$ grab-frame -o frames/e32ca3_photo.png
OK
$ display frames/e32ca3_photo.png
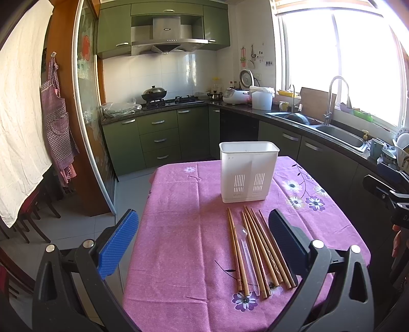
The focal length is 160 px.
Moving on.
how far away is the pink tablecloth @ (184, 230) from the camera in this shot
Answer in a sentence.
The range from the camera to the pink tablecloth @ (184, 230) is 13.8 inches.

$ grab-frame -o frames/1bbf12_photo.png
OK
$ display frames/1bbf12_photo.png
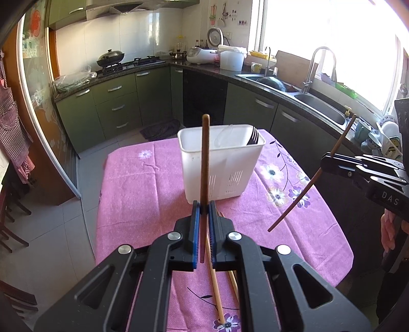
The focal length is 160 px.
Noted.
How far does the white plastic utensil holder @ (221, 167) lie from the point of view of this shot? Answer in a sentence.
The distance between the camera and the white plastic utensil holder @ (221, 167) comes out to 10.4 inches.

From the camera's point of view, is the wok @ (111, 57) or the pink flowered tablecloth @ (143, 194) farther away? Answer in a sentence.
When the pink flowered tablecloth @ (143, 194) and the wok @ (111, 57) are compared by camera distance, the farther is the wok.

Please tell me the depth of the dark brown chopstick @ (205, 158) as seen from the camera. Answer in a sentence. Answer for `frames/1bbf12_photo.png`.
The range from the camera to the dark brown chopstick @ (205, 158) is 4.1 inches.

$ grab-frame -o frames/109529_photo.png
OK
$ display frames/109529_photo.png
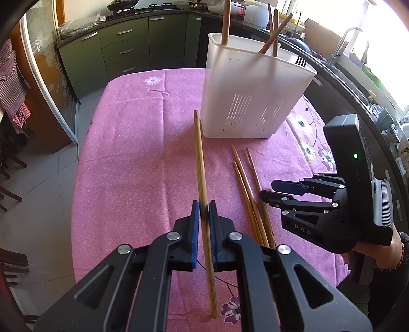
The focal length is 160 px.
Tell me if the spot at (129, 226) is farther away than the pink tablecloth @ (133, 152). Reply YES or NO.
NO

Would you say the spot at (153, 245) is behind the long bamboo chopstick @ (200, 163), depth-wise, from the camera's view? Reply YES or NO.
NO

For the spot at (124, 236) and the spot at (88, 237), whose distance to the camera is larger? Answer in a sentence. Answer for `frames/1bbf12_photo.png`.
From the camera's viewpoint, the farther of the spot at (124, 236) and the spot at (88, 237) is the spot at (88, 237).

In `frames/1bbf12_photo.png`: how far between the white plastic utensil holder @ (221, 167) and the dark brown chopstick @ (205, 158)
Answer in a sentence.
The real-world distance between the white plastic utensil holder @ (221, 167) and the dark brown chopstick @ (205, 158) is approximately 6.5 inches.

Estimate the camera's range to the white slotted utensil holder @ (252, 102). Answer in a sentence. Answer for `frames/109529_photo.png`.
Seen from the camera, the white slotted utensil holder @ (252, 102) lies at a depth of 7.4 inches.

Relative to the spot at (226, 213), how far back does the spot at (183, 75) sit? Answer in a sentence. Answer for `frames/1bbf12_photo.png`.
Along the viewing axis, the spot at (183, 75) lies beyond the spot at (226, 213) by 39.3 inches.

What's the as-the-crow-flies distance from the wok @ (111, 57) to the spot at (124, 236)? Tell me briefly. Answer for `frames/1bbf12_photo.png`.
Straight-line distance, the wok @ (111, 57) to the spot at (124, 236): 66.1 inches.

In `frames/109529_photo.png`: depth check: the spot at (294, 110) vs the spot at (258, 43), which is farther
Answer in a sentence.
In terms of distance to the camera, between the spot at (294, 110) and the spot at (258, 43) the larger belongs to the spot at (294, 110).

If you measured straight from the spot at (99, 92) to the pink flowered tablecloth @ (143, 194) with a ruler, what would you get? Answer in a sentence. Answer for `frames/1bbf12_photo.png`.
The segment joining the spot at (99, 92) and the pink flowered tablecloth @ (143, 194) has a length of 55.6 inches.

